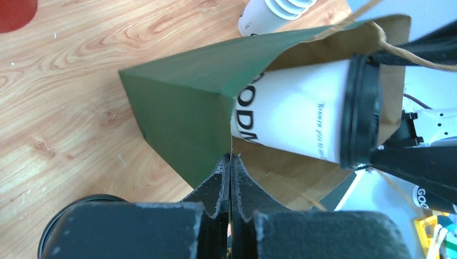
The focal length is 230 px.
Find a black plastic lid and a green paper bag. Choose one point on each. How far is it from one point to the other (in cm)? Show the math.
Black plastic lid: at (362, 105), depth ≈ 14.3 cm
Green paper bag: at (183, 87), depth ≈ 16.3 cm
Offset across the image ≈ 11.5 cm
Depth offset = 16.3 - 14.3 = 2.0 cm
Distance = sqrt(offset across the image^2 + depth offset^2) = sqrt(11.5^2 + 2.0^2) = 11.7 cm
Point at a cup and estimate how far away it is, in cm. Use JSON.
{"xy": [264, 17], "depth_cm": 40.8}
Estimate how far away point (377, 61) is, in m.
0.15
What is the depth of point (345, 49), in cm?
18.2
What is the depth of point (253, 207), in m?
0.07
